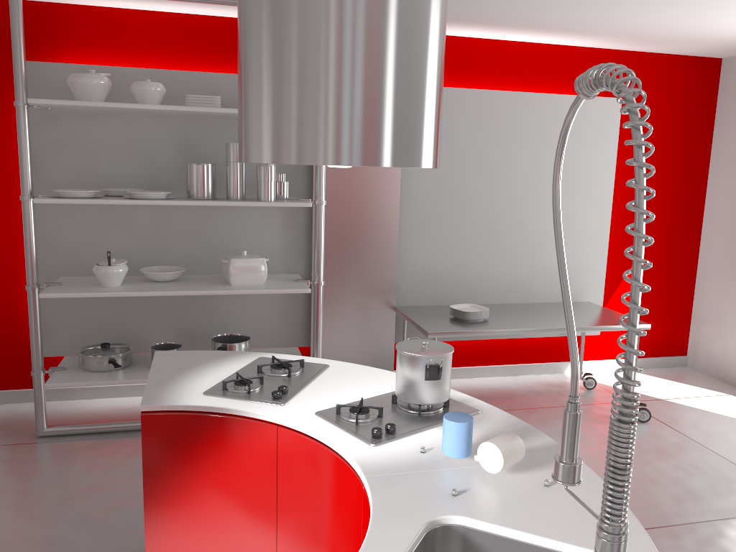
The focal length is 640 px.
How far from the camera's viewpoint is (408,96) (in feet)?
5.87

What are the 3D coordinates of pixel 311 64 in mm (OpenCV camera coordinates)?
(-152, -569, 1714)

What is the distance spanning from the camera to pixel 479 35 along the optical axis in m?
4.58

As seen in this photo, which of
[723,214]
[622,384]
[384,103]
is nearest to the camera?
[622,384]

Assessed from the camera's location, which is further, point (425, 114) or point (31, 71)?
point (31, 71)

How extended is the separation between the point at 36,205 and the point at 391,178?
2230mm

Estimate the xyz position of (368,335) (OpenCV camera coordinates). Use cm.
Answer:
(0, 42, 446)

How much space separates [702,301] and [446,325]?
9.06 ft

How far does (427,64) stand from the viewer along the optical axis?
1.82 meters

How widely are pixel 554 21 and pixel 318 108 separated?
116 inches

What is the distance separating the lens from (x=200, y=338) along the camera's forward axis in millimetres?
4255

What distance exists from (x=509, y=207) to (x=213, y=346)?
7.55ft

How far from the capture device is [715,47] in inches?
188

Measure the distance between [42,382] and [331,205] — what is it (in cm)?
206

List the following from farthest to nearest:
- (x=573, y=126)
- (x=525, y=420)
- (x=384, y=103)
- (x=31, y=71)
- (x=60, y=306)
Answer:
(x=573, y=126)
(x=525, y=420)
(x=60, y=306)
(x=31, y=71)
(x=384, y=103)

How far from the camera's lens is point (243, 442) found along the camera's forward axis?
80.2 inches

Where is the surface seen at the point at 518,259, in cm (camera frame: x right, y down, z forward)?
(112, -13, 472)

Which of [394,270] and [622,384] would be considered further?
[394,270]

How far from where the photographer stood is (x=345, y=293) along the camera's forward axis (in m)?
4.37

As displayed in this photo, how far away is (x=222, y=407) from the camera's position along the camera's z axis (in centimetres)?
204

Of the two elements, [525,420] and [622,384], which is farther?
[525,420]

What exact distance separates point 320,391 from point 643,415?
2941 mm

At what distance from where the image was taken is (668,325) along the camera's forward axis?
217 inches
